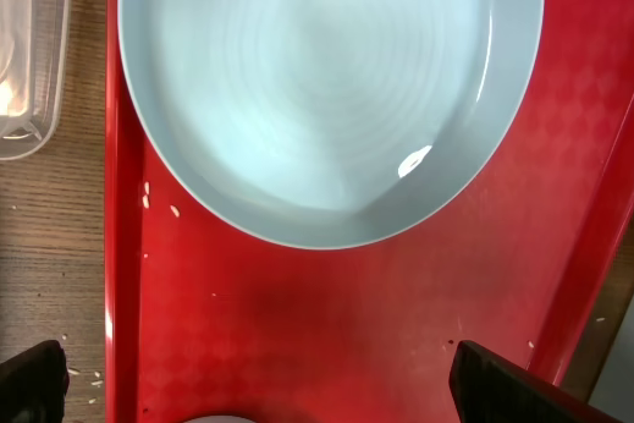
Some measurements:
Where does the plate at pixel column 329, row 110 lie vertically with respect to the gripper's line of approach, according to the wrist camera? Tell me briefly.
A correction of 0.036 m up.
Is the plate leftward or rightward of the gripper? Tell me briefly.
Going by the photo, right.
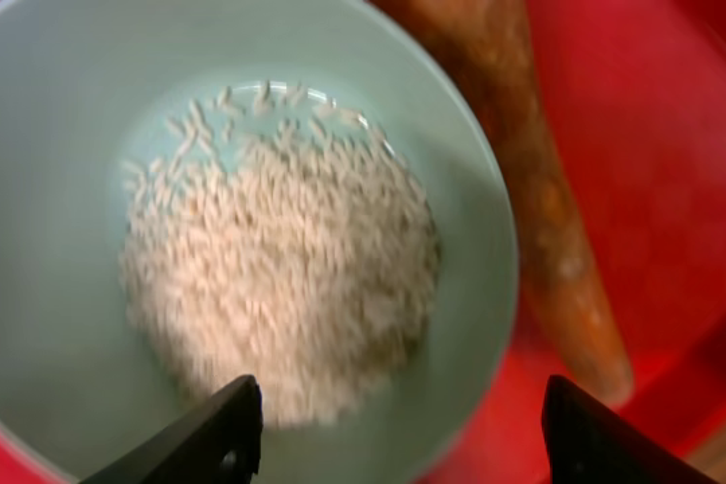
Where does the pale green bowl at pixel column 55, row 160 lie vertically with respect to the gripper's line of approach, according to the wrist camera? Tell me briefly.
A correction of 0.045 m up.
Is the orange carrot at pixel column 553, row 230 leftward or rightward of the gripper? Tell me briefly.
Going by the photo, right.
